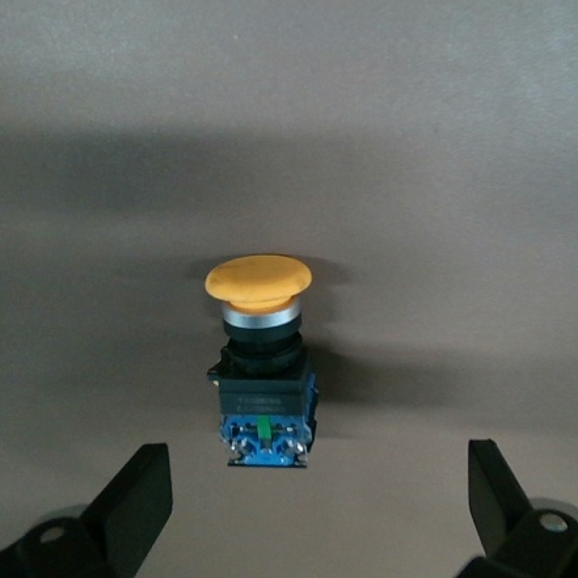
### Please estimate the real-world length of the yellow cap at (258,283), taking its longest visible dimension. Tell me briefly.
Somewhere around 0.037 m.

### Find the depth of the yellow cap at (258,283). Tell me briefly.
Close to 0.184 m.

